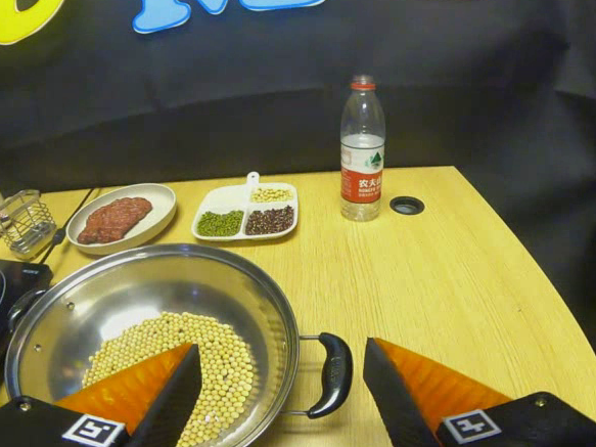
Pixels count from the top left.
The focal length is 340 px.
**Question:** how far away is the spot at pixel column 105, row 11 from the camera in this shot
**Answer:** ~40.7 cm

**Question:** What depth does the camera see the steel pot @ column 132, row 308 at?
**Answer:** ~30.5 cm

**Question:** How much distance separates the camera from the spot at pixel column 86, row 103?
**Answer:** ~52.4 cm

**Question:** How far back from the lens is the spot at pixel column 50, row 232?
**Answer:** ~47.5 cm

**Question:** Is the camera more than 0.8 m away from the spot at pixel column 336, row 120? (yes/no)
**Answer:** no

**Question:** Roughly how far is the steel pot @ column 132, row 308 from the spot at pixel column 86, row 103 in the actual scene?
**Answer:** ~50.4 cm

